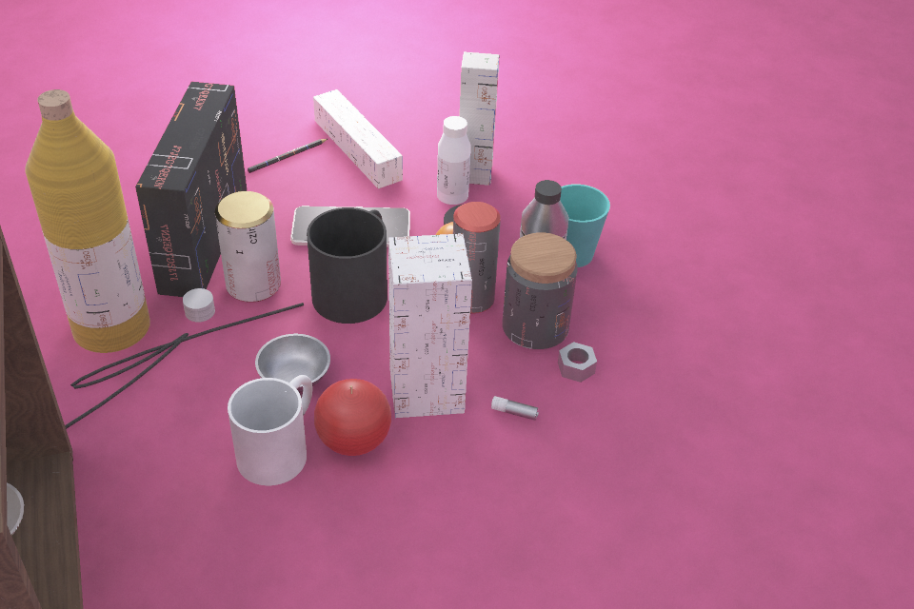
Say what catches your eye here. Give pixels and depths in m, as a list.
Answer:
- battery (514,408): 1.215 m
- cup (585,209): 1.407 m

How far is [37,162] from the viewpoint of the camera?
1112 millimetres

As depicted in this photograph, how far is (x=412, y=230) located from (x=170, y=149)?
0.326 meters

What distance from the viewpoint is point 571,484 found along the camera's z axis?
1159mm

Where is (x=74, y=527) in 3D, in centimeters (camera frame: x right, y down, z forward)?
(-36.8, 21.5, 108.3)

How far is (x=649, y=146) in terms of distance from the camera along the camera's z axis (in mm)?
1598

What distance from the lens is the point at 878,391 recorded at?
126.7 centimetres

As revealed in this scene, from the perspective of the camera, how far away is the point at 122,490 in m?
1.135

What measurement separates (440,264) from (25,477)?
0.468 m

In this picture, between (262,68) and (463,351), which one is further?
(262,68)

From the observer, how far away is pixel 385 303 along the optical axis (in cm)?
134.0

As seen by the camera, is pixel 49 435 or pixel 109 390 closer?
pixel 49 435

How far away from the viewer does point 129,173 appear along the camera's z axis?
4.966 ft

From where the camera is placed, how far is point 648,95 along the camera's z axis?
169.3cm

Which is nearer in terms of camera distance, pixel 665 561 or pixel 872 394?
pixel 665 561

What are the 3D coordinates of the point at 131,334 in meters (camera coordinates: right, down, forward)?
(-0.368, 0.034, 1.272)

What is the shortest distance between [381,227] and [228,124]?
24.4 centimetres

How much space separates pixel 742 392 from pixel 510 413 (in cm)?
26.5
